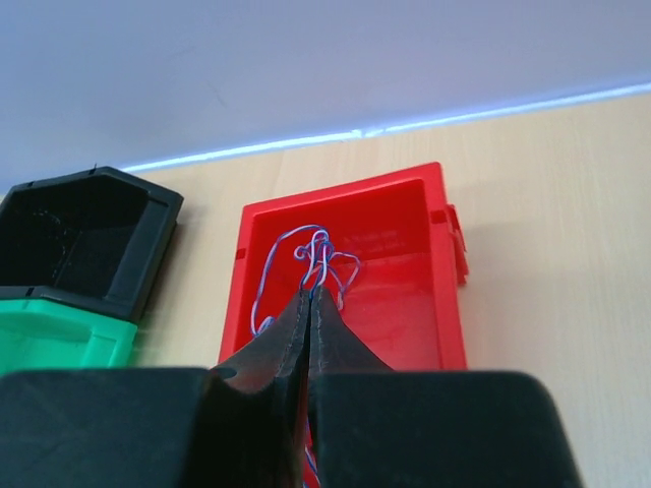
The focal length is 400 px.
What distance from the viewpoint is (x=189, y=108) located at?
14.63 inches

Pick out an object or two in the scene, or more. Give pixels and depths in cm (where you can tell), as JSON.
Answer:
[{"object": "thin blue wire", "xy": [315, 249]}, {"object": "red bin", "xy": [402, 305], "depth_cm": 26.0}]

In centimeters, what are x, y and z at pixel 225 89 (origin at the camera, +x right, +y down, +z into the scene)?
(-8.8, -13.5, 34.5)

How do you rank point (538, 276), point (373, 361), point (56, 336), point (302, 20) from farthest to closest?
point (56, 336)
point (302, 20)
point (538, 276)
point (373, 361)

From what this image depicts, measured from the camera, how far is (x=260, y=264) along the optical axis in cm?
23.8

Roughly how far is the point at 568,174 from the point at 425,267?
4.39 inches

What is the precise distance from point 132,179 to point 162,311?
0.117m

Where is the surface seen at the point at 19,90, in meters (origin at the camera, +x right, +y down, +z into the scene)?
(-0.300, -0.152, 0.388)

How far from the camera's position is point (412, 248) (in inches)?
10.56

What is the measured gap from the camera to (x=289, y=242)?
0.259 m

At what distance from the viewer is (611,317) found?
0.212 meters

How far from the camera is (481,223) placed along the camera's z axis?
26.8 centimetres

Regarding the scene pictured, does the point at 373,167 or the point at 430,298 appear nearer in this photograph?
the point at 430,298

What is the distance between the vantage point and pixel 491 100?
307 mm

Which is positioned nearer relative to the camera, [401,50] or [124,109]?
[401,50]

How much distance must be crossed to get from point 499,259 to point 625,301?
6.8 cm

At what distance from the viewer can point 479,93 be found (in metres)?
0.304

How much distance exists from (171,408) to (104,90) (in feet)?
1.378
